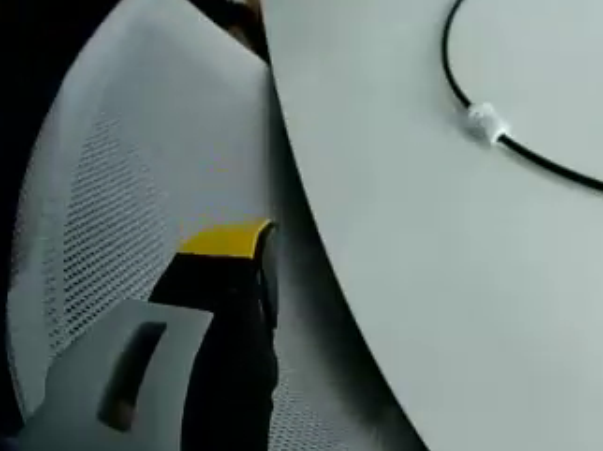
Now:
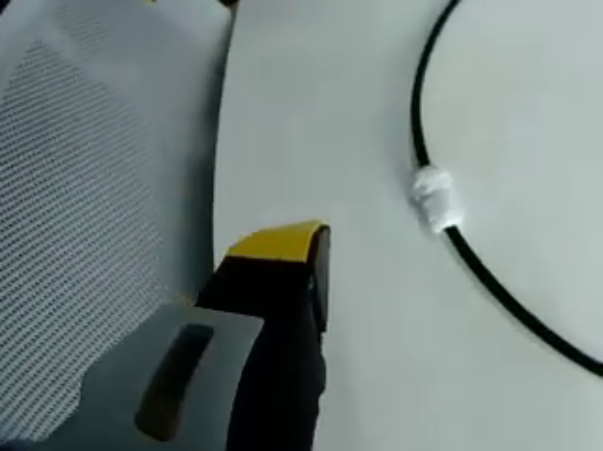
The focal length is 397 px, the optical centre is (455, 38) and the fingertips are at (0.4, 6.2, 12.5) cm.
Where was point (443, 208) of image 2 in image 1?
[493, 125]
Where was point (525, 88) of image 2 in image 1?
[522, 54]
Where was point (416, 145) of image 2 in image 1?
[459, 98]
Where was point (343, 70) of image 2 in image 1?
[382, 73]
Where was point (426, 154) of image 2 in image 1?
[468, 101]
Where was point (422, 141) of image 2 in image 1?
[462, 93]
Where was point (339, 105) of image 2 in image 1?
[388, 94]
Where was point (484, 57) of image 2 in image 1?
[488, 46]
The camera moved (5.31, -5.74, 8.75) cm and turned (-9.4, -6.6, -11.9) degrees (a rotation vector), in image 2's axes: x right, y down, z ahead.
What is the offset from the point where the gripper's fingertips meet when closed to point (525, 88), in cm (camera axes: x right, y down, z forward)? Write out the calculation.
Match in image 1: (522, 54)
Lens distortion: small
Corrected for the turn = (522, 54) rotated by (9.4, 6.6, 11.9) degrees = (572, 7)
Disparity in y = 7 - 88 = -81 px
Pixels from centre = 7 - 38 = -31 px
Depth = (focal length × move down - pixels from centre × move ahead) / disparity = (397 × (-5.74) - (-31) × 8.75) / (-81) = (-2278.78 - (-271.25)) / (-81) = -2007.53 / (-81) = 24.8 cm
Right of the camera = (x - centre x) × depth / focal length = (525 - 455) × 24.8 / 397 = 4.4 cm
Down from the camera = (y - centre y) × depth / focal length = (88 - 38) × 24.8 / 397 = 3.1 cm
From the fingertips = (right, down, depth) - fingertips = (4.4, 3.1, 24.8) - (0.4, 6.2, 12.5) = (4.0, -3.1, 12.3) cm
If I closed now, would that point be between the fingertips? no
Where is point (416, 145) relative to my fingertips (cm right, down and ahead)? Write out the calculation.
Match in image 1: (459, 98)
Lens distortion: small
Corrected for the turn = (459, 98) rotated by (9.4, 6.6, 11.9) degrees = (499, 37)
Disparity in y = 37 - 145 = -108 px
Pixels from centre = 37 - 38 = -1 px
Depth = (focal length × move down - pixels from centre × move ahead) / disparity = (397 × (-5.74) - (-1) × 8.75) / (-108) = (-2278.78 - (-8.75)) / (-108) = -2270.03 / (-108) = 21.0 cm
Right of the camera = (x - centre x) × depth / focal length = (416 - 455) × 21.0 / 397 = -2.1 cm
Down from the camera = (y - centre y) × depth / focal length = (145 - 38) × 21.0 / 397 = 5.7 cm
From the fingertips = (right, down, depth) - fingertips = (-2.1, 5.7, 21.0) - (0.4, 6.2, 12.5) = (-2.5, -0.5, 8.5) cm
If I closed now, would that point be between the fingertips? no
